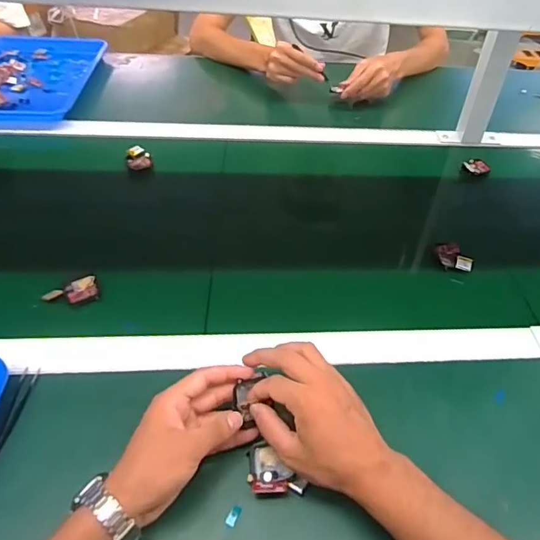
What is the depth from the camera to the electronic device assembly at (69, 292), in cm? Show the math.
Edge pixels: (42, 301), (96, 279)
Actual size across the line of sight ≈ 7.2 cm
Apparent size = √((96 − 42)² + (301 − 279)²) = 58 px
Focal length ≈ 460 px
Depth = focal length × actual size ÷ apparent size = 460 × 7.2 ÷ 58 = 57.1 cm
